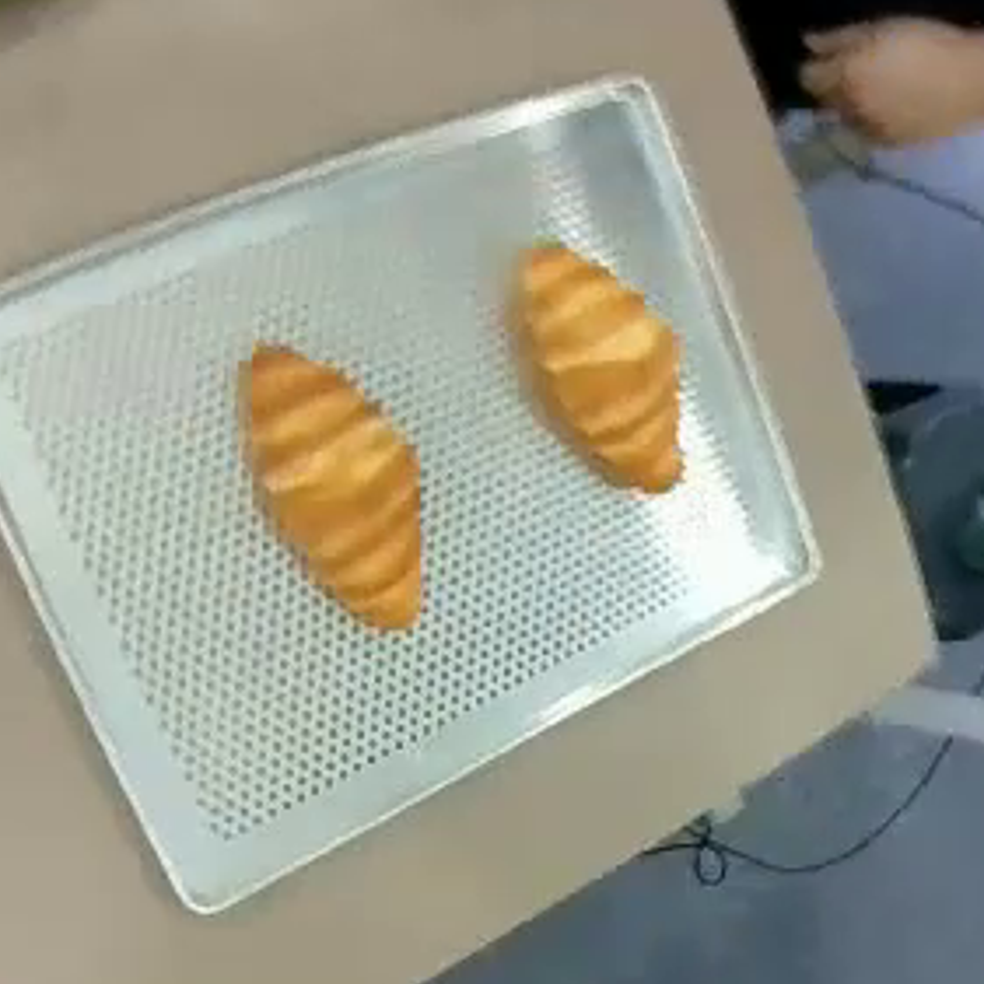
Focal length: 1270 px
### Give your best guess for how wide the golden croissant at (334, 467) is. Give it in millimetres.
Just about 73mm.

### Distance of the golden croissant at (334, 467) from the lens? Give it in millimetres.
Close to 556mm.

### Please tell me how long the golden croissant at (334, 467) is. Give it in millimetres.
My estimate is 133mm.

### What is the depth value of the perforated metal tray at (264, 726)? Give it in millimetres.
Roughly 598mm.

